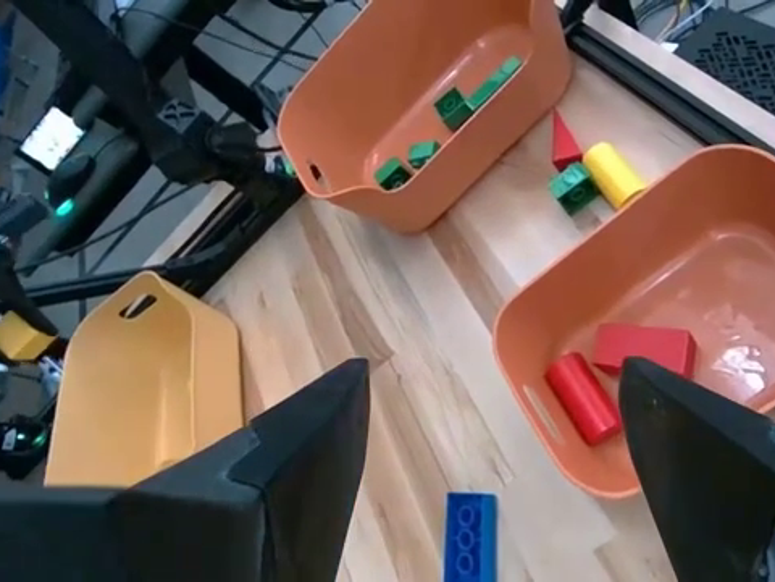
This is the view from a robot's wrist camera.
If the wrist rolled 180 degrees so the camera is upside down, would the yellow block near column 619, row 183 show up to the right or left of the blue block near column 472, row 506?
left
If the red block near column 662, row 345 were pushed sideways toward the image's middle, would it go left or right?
left
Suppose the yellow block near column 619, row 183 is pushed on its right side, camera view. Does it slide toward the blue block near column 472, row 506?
yes
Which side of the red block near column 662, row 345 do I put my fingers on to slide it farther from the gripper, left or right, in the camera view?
left
